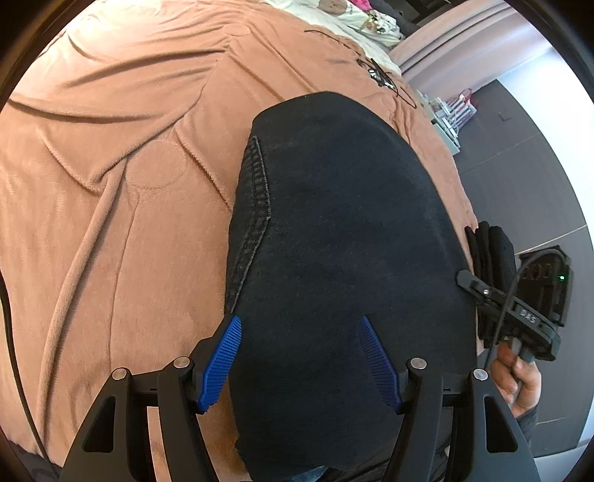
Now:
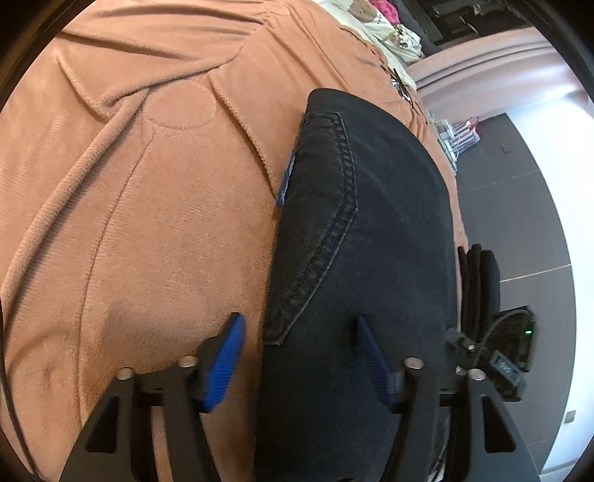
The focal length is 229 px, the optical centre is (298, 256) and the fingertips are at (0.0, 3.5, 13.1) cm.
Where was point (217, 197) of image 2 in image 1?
[197, 241]
